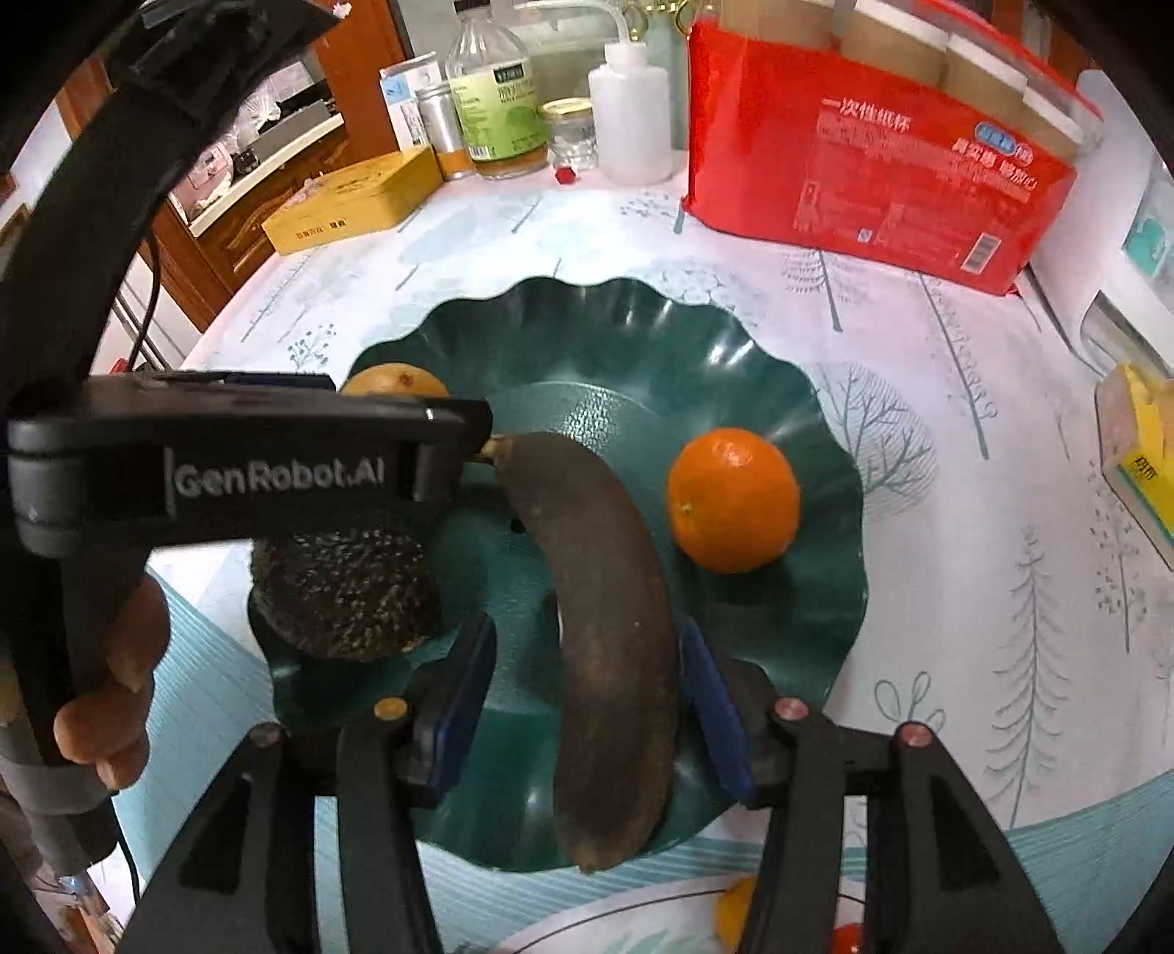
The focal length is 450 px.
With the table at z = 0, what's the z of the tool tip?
1.0 inches
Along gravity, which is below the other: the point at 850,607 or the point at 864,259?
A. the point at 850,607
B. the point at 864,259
B.
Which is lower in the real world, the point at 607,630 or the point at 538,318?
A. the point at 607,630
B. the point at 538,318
B.
